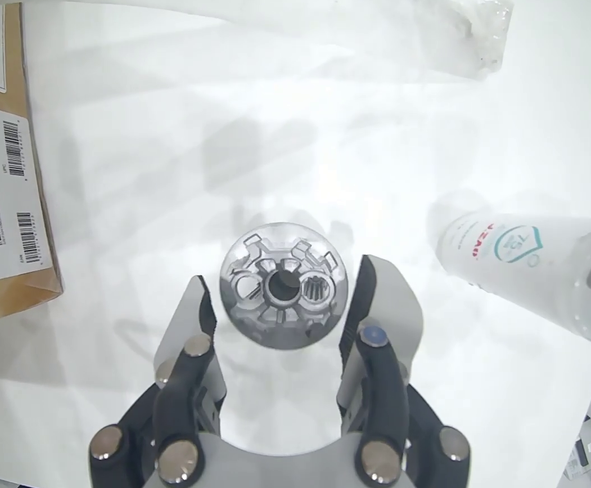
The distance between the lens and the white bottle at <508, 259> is 10.4 centimetres.
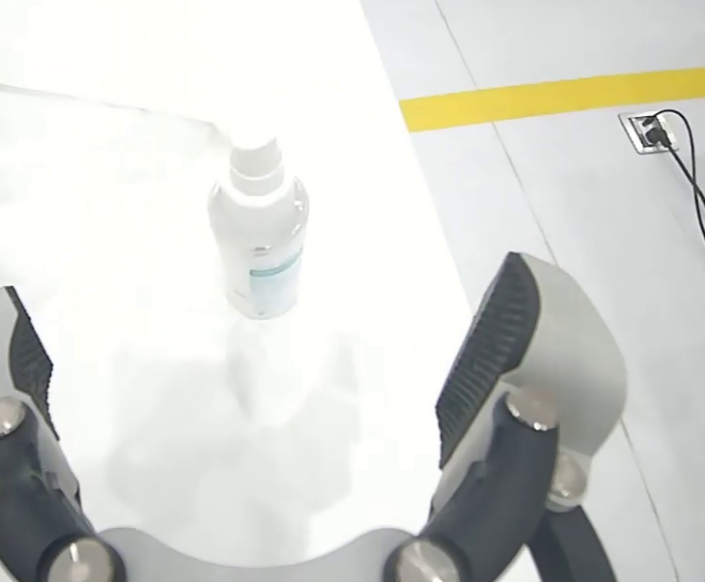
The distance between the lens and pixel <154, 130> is 28.0 centimetres.
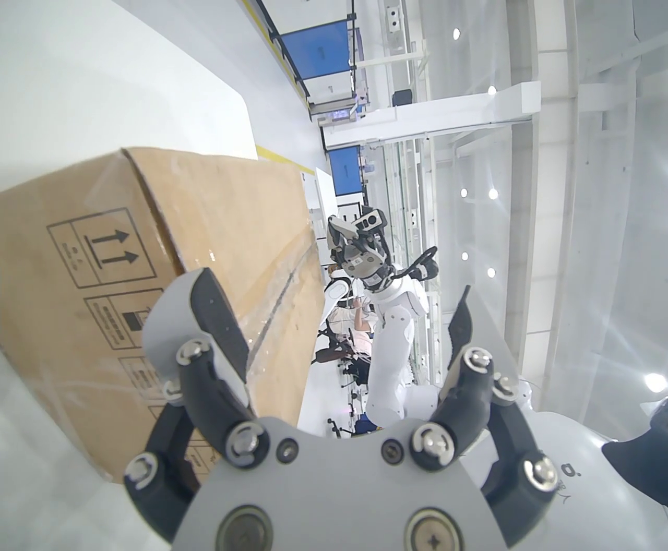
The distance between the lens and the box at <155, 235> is 11.0 centimetres.
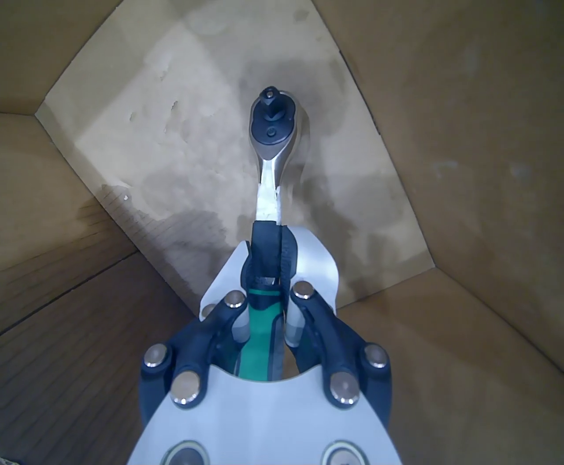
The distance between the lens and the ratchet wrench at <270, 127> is 11.0 centimetres.
